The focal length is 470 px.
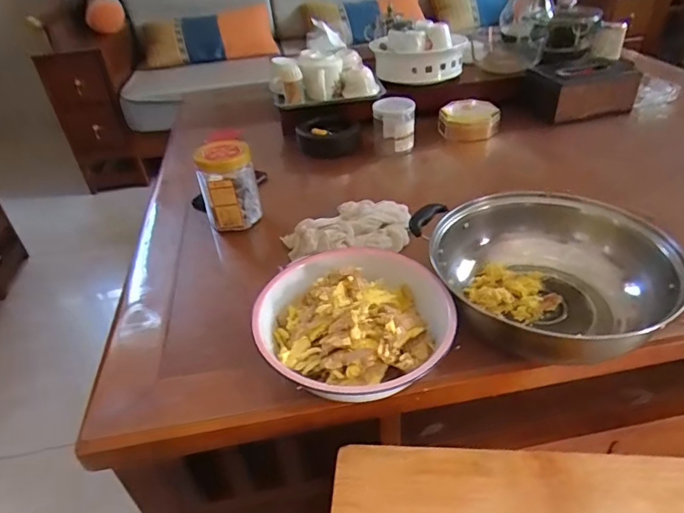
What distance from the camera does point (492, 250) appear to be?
65.0 cm

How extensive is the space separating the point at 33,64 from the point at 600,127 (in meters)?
1.898

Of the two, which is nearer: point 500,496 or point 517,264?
point 500,496

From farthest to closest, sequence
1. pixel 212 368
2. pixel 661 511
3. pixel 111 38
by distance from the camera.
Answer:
pixel 111 38 → pixel 212 368 → pixel 661 511

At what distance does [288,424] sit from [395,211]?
0.384m

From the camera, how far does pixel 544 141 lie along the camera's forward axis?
1064 mm

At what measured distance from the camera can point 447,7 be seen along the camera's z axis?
7.840 feet

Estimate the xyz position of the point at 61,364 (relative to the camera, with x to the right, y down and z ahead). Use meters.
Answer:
(-0.780, 0.300, 1.319)

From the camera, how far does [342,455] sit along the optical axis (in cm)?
46.7

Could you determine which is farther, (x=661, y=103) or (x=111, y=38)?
(x=111, y=38)

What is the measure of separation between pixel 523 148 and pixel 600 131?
18.8 centimetres

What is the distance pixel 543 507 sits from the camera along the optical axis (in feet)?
1.369

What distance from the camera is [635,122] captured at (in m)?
1.101

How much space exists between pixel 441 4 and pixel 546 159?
1.721 meters

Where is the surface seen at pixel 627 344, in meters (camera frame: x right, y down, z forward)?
(0.285, 0.088, 0.475)

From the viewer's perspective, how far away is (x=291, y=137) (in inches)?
46.01

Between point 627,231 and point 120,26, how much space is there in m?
1.885

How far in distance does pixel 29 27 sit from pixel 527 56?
170.2 cm

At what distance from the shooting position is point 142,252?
0.784m

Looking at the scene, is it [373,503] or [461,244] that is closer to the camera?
[373,503]

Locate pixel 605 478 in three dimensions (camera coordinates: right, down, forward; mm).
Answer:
(241, 204, 435)

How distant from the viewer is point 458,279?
0.629 metres

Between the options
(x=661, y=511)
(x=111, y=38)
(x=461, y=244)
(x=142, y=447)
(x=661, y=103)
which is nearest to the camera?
(x=661, y=511)
